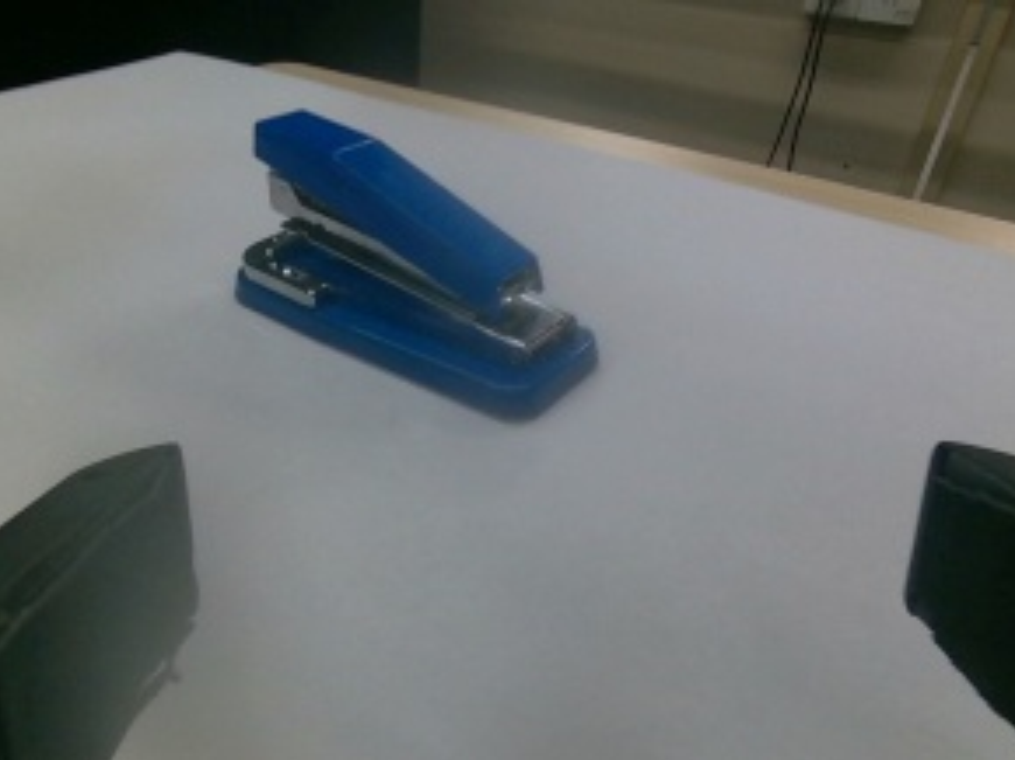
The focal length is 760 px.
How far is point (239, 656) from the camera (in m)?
0.161
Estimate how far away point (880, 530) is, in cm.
19.3
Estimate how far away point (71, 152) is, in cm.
40.7
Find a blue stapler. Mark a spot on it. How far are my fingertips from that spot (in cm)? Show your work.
Where the fingertips would meet: at (541, 463), depth ~ 11.2 cm
Blue stapler: at (386, 271), depth ~ 25.2 cm
Ahead = object depth - fingertip depth = 25.2 - 11.2 = 14.0 cm
Right of the fingertips ~ -4.0 cm
Down from the fingertips ~ -5.5 cm
Total distance = sqrt(ahead**2 + right**2 + down**2) = sqrt(14.0**2 + (-4.0)**2 + (-5.5)**2) = 15.6 cm
